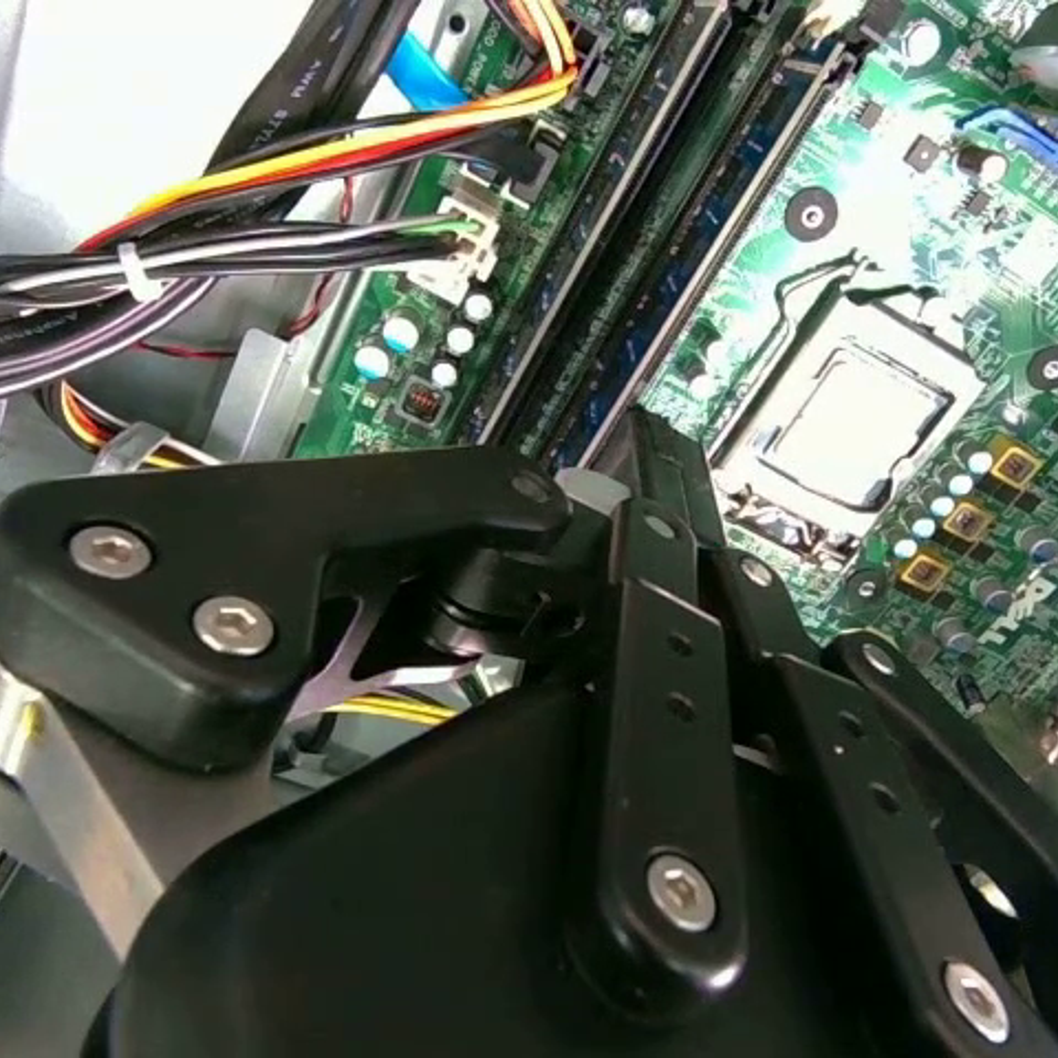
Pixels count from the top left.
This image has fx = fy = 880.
Input: Do you know how wide the square silver processor at (862, 397) is in inches? Answer in a sentence.
Output: A gripper closing on the square silver processor at (862, 397) needs an opening of about 2.2 inches.
